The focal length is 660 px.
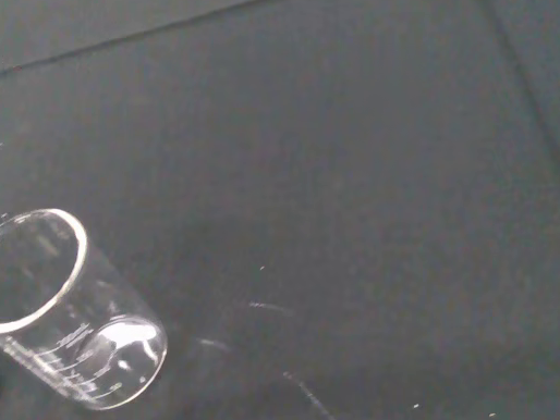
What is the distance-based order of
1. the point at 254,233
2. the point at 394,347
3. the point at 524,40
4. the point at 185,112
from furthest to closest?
the point at 185,112 > the point at 524,40 > the point at 254,233 > the point at 394,347

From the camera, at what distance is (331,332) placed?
35.0 cm

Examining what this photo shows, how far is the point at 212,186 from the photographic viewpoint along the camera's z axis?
444 millimetres

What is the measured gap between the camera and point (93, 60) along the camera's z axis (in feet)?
1.91

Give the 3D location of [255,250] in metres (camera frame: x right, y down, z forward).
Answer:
(-0.015, 0.025, 0.399)

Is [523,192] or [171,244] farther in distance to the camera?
[171,244]

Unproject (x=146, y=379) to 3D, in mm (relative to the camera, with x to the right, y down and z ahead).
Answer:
(-72, 92, 359)

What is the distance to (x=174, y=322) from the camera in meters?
0.38

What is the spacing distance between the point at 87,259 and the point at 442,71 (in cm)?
27.1

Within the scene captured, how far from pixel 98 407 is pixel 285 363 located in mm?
104

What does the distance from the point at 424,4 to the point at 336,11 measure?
68mm

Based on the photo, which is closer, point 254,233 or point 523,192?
point 523,192

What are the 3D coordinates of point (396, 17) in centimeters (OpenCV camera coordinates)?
(8.6, -14.2, 49.9)

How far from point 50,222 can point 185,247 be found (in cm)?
10.3

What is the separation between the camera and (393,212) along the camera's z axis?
38.8 cm

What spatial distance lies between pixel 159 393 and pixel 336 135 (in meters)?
0.20

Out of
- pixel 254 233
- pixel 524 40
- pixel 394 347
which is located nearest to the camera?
pixel 394 347

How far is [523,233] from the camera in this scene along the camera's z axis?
0.35 m

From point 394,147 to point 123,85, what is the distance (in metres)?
0.24

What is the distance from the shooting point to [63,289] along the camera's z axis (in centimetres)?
29.3

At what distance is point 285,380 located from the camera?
34.0 centimetres

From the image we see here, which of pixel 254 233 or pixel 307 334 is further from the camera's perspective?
pixel 254 233

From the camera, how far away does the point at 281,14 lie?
54.4 centimetres
